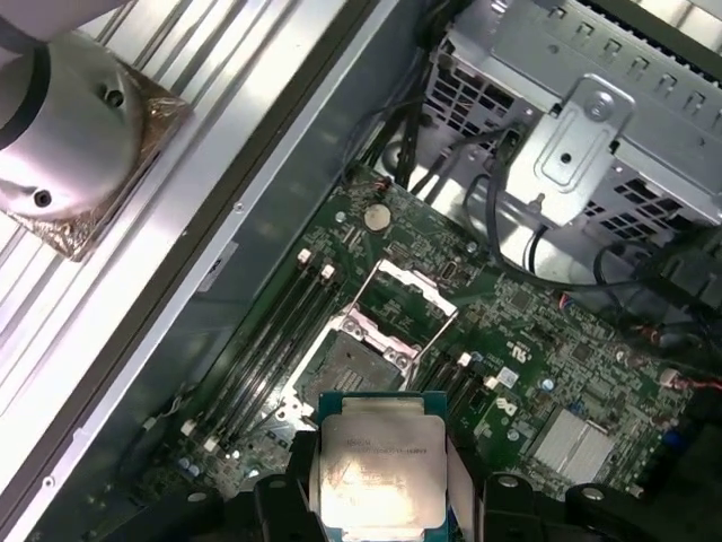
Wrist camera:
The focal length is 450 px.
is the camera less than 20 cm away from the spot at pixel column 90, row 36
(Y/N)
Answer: N
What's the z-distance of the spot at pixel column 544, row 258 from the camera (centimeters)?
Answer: 34.6
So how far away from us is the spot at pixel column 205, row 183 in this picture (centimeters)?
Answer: 36.8
